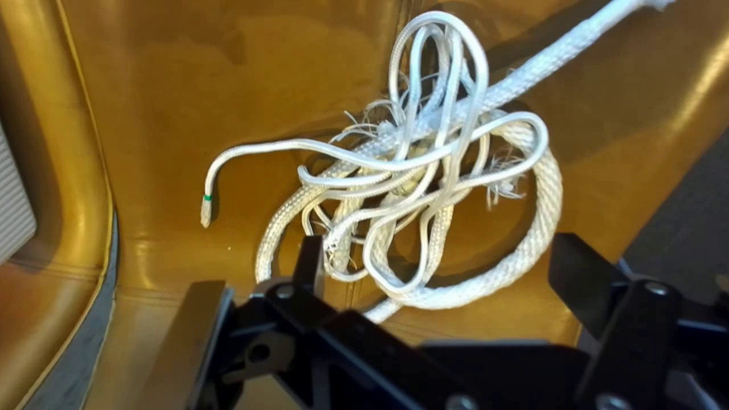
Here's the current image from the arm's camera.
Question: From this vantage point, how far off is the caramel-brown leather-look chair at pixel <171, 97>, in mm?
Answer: In camera coordinates, the caramel-brown leather-look chair at pixel <171, 97> has a depth of 299 millimetres.

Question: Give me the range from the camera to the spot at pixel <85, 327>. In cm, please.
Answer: The camera is separated from the spot at pixel <85, 327> by 34.8 centimetres.

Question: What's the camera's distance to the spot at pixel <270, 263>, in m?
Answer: From the viewpoint of this photo, the spot at pixel <270, 263> is 0.366 metres away.

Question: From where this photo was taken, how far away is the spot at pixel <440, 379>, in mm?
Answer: The spot at pixel <440, 379> has a depth from the camera of 77 millimetres.

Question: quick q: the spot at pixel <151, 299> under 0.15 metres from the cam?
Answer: No.

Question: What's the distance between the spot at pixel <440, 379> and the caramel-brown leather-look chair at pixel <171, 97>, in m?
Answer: The estimated distance from the caramel-brown leather-look chair at pixel <171, 97> to the spot at pixel <440, 379> is 0.291 metres.

